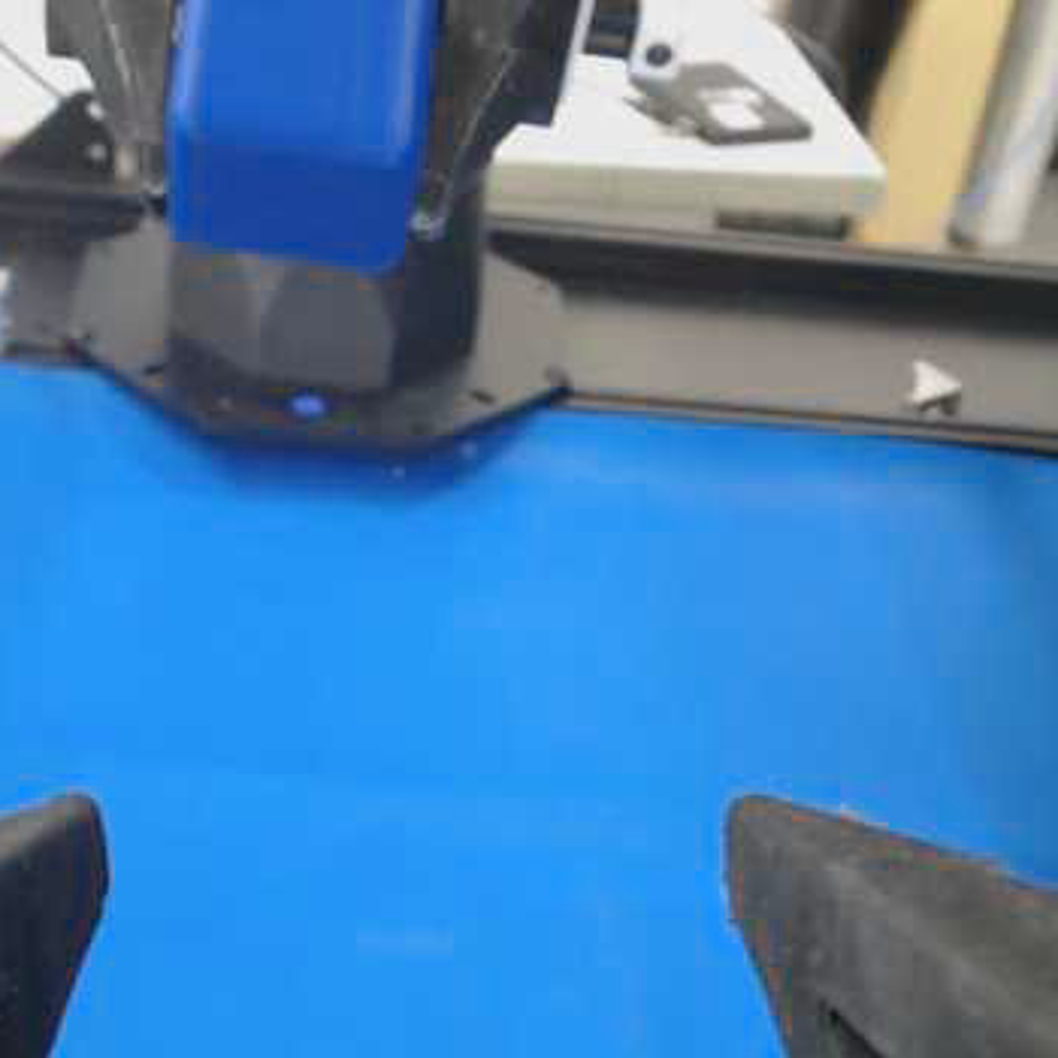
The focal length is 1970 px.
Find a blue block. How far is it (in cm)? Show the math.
Pixel: (303, 104)
Edges: (169, 115), (425, 138)
Size in the image = sqrt((425 - 169)^2 + (138 - 115)^2) = 257 px
Real size: about 4.0 cm
Depth = focal length * real size / size in the image = 1970 * 4.0 / 257 = 30.7 cm
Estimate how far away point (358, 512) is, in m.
0.722
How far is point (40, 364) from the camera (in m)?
0.777
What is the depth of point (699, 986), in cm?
55.5
